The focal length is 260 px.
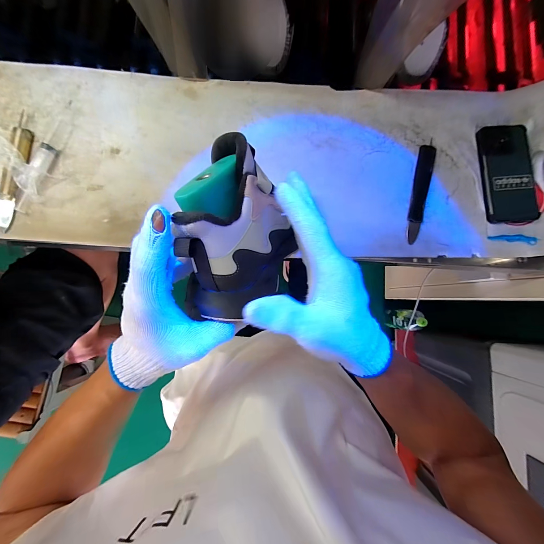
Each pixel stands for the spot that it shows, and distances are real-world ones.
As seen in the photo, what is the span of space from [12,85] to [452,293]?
0.999 m

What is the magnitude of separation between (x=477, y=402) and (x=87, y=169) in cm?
106.7

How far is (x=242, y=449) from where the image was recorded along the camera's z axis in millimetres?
299

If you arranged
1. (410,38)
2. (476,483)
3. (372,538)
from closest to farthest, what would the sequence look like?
(372,538), (476,483), (410,38)

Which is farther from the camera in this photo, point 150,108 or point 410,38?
point 150,108

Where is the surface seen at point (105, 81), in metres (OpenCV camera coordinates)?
(-0.282, -0.321, 0.438)

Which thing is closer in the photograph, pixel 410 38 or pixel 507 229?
pixel 410 38

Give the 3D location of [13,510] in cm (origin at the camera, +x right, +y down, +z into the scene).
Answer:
(-26.5, 24.5, 26.2)

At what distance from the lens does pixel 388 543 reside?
18.4 centimetres

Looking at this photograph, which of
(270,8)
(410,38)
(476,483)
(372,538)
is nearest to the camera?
(372,538)

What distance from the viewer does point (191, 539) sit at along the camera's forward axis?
0.708 ft

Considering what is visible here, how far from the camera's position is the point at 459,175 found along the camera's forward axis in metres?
0.456

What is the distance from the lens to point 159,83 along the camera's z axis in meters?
0.444

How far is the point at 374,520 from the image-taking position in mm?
205

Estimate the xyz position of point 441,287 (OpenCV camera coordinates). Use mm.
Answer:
(447, 41, 694)

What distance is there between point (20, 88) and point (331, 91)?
522mm

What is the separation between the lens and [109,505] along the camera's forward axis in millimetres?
281

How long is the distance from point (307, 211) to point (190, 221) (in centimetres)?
9.9

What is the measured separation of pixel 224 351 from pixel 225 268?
0.303 metres

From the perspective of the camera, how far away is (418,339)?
3.360 feet

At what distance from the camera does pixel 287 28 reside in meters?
0.453

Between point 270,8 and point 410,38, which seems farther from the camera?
point 270,8

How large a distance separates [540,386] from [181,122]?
896 millimetres
